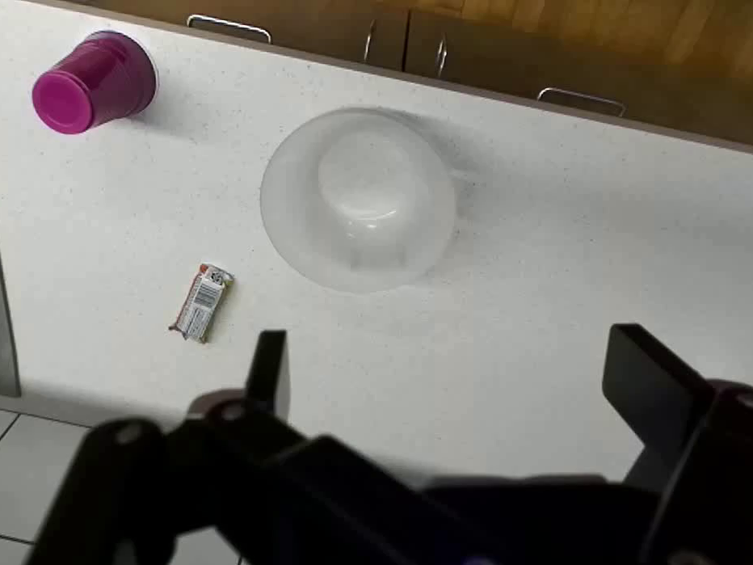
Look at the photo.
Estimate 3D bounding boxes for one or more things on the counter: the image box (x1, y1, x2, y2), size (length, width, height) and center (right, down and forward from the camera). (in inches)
- magenta plastic cup: [32, 32, 158, 134]; [2.8, 2.7, 4.7]; [-10.7, -7.9, 22.2] in
- translucent plastic bowl: [261, 109, 456, 292]; [7.8, 7.5, 3.4]; [-0.6, -3.6, 25.1] in

